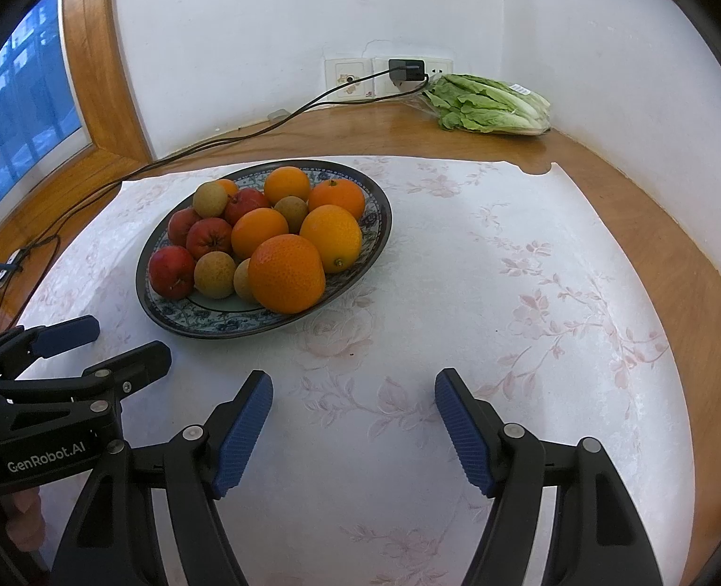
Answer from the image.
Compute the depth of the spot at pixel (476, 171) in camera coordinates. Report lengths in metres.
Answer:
About 0.246 m
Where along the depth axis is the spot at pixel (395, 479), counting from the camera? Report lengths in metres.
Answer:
About 0.098 m
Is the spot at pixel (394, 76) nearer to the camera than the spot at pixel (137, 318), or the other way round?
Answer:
The spot at pixel (137, 318)
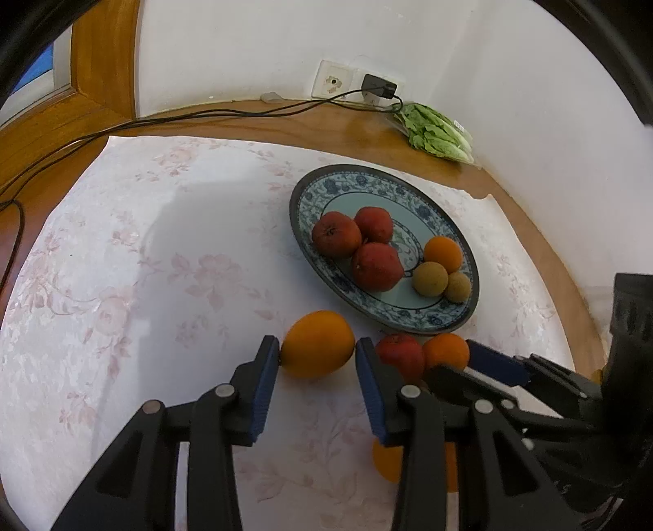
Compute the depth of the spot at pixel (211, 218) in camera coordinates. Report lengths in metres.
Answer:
About 0.168 m
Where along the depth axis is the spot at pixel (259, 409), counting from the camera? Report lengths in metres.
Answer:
About 0.075 m
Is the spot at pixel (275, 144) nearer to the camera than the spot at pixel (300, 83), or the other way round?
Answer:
The spot at pixel (275, 144)
